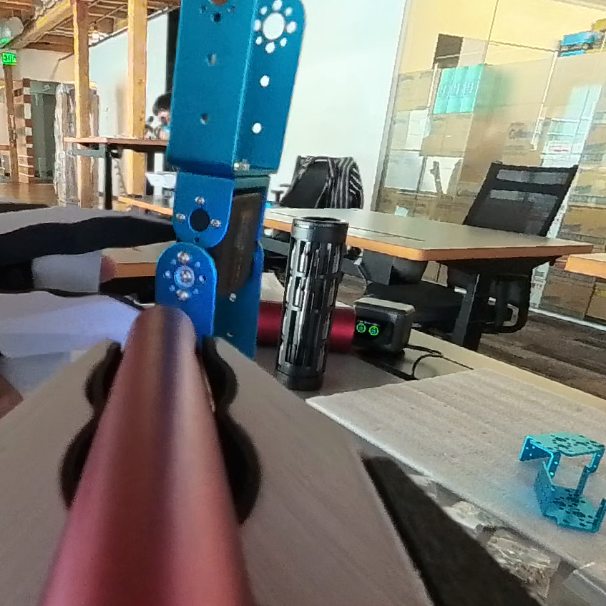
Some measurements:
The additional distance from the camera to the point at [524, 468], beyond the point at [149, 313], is 37.3 centimeters.
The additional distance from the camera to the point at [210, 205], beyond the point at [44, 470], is 13.5 centimeters.
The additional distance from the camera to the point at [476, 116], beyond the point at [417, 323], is 280.4 centimeters.
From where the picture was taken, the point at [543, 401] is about 70.1 centimeters away.
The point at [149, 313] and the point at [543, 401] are 63.2 centimeters apart.
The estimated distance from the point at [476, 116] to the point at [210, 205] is 545.3 centimeters.
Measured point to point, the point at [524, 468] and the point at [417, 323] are 203.8 centimeters apart.
